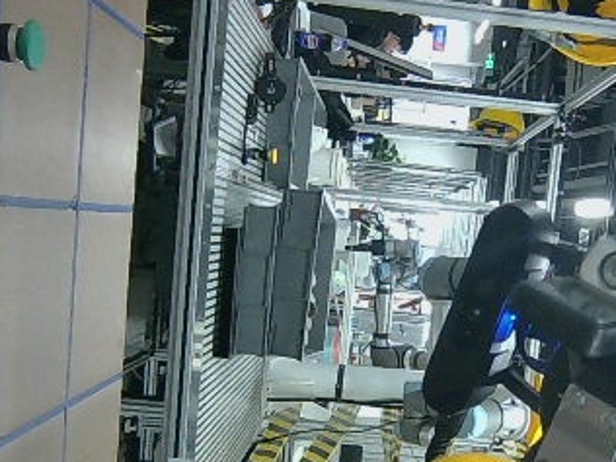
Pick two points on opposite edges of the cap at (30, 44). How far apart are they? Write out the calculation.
Actual size ≈ 3.6 cm
Edges: (30, 20), (30, 69)
Size in pixels = 69 - 20 = 49 px
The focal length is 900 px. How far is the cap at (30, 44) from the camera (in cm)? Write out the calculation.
Distance = focal length · actual size / size in pixels = 900 · 3.6 / 49 = 66.1 cm
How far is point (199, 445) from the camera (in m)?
2.006
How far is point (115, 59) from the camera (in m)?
1.153
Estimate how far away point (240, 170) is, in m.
2.207
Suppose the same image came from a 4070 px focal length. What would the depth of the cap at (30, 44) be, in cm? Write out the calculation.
Distance = focal length · actual size / size in pixels = 4070 · 3.6 / 49 = 299.0 cm
